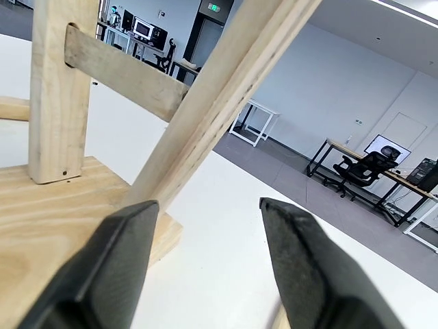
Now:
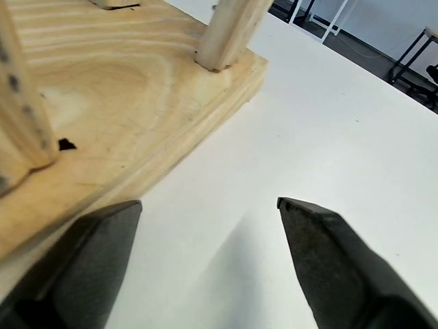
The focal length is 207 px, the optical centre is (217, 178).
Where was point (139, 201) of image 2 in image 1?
on the gripper
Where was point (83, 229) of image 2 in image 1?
on the gripper
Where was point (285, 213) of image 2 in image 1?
on the gripper
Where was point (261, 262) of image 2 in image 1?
out of view
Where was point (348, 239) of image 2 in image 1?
on the gripper
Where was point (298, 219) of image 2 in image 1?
on the gripper
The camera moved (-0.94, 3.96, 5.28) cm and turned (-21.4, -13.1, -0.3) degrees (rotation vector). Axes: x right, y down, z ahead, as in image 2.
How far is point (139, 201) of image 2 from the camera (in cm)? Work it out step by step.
Match in image 1: it moves with the camera, so can't triangulate
Estimated depth ≈ 9.4 cm
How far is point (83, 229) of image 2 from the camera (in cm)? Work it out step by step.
Match in image 1: it moves with the camera, so can't triangulate
Estimated depth ≈ 6.3 cm
